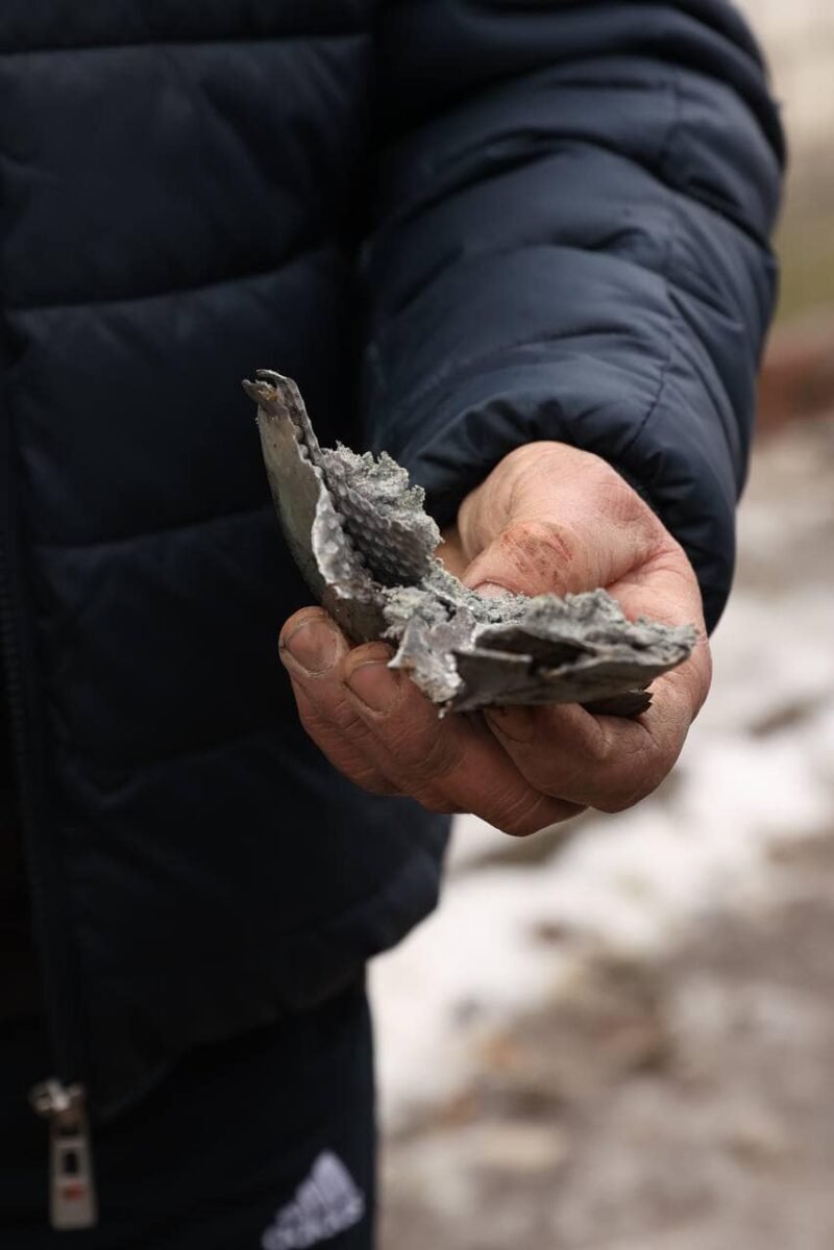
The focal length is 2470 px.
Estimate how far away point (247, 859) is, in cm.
81.7
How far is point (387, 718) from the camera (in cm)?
61.2
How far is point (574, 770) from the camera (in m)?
0.624
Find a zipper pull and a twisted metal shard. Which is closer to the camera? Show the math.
Zipper pull: pixel (68, 1155), depth ≈ 80.4 cm
Twisted metal shard: pixel (427, 601), depth ≈ 62.8 cm
Compare the depths: 62.8 < 80.4
Closer to the camera: twisted metal shard
